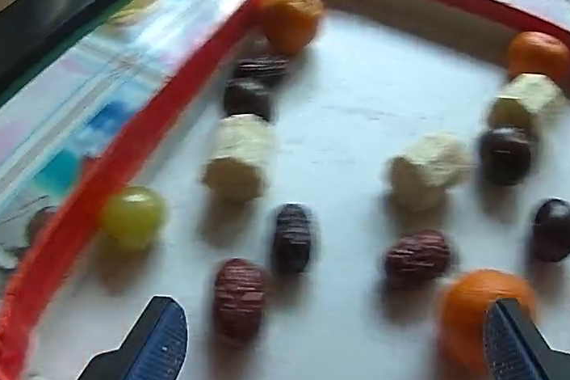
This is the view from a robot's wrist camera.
> between the tangerine at x=463, y=309 and the pale fruit chunk at x=235, y=174 which is further from camera
Reply in plain English.
It's the pale fruit chunk.
> how long is the thing, the pale fruit chunk at x=235, y=174
Reply in plain English.
3.5cm, roughly.
> How much jaw opening does the pale fruit chunk at x=235, y=174 require? Reply in plain English.
Probably around 2.3cm.
